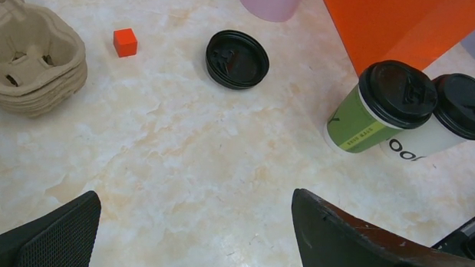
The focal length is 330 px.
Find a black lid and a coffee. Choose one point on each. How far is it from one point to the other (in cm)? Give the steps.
Black lid: pixel (236, 54), depth ≈ 48.0 cm
Coffee: pixel (387, 106), depth ≈ 36.0 cm
Difference across the image ≈ 17.7 cm
Depth difference = 48.0 - 36.0 = 12.0 cm
Straight-line distance = sqrt(difference across the image^2 + depth difference^2) = sqrt(17.7^2 + 12.0^2) = 21.4 cm
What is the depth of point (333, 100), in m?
0.508
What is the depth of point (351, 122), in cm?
41.3
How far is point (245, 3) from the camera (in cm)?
55.1
